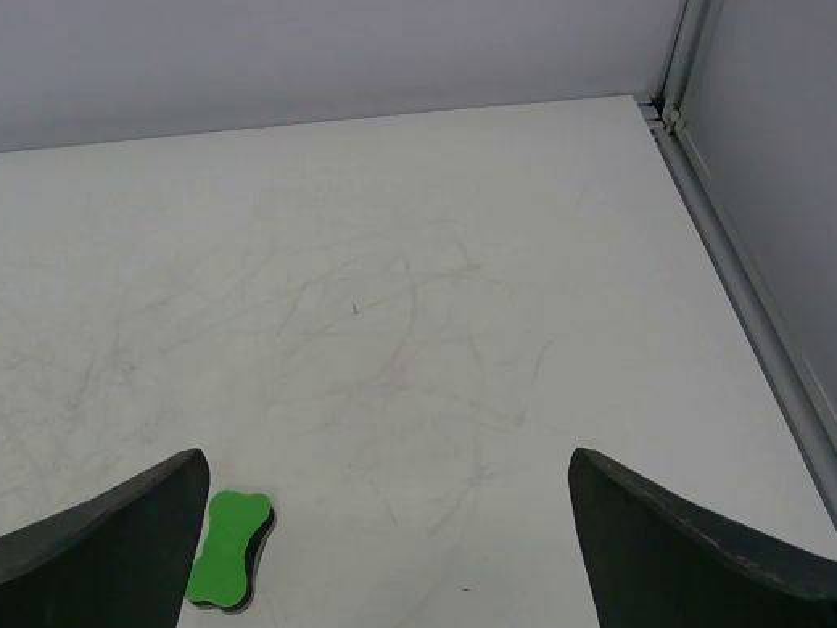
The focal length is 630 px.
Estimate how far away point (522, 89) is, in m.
0.66
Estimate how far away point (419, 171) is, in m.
0.61
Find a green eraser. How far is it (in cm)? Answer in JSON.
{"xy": [240, 520], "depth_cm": 38.2}
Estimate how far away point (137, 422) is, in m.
0.46
